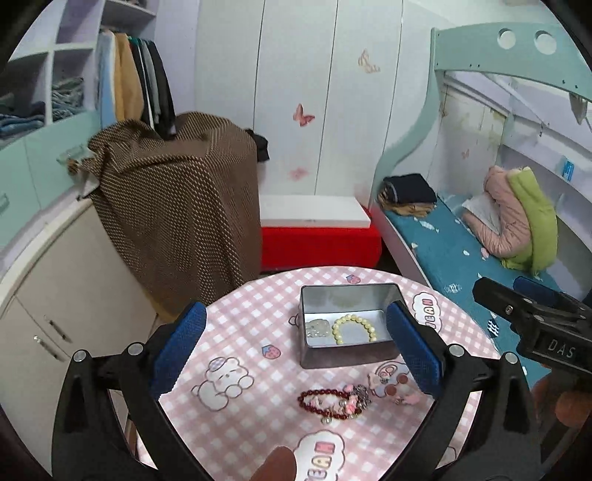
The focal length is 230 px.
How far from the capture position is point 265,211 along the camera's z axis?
1224mm

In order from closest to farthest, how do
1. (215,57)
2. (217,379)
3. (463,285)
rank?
1. (217,379)
2. (463,285)
3. (215,57)

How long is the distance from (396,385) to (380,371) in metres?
0.032

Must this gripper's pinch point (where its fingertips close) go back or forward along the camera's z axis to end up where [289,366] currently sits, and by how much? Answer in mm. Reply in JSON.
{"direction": "forward", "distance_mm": 137}

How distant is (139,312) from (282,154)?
113.0 cm

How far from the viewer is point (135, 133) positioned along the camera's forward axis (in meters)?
0.684

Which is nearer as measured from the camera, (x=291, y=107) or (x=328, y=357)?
(x=328, y=357)

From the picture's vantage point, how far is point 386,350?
25.1 centimetres

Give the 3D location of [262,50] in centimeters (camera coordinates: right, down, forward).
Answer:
(-18.3, -99.9, 89.4)

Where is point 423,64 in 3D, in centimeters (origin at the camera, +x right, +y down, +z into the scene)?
(77.6, -106.7, 92.0)

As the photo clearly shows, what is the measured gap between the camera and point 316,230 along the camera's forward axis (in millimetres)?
1183

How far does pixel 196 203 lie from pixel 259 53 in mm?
954

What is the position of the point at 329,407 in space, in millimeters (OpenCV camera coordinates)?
(41, 208, 220)

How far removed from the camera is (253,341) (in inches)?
11.65

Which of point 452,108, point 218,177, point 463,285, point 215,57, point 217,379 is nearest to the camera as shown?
point 217,379

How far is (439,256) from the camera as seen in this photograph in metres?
0.921

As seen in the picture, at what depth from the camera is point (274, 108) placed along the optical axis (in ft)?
3.623

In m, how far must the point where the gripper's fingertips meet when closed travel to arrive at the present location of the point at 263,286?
0.265

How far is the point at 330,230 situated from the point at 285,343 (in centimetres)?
93.5

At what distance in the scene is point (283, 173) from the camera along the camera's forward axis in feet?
4.389

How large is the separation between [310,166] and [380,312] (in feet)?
3.703

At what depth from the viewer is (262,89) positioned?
40.75 inches

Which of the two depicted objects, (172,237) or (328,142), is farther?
(328,142)

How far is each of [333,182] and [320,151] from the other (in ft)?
0.724

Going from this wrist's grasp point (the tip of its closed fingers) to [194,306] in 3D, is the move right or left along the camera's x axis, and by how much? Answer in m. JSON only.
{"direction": "left", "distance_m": 0.049}

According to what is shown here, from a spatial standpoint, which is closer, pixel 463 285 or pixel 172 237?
pixel 172 237

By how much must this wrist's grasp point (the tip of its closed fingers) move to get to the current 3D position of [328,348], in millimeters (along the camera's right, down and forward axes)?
(35, 87, 99)
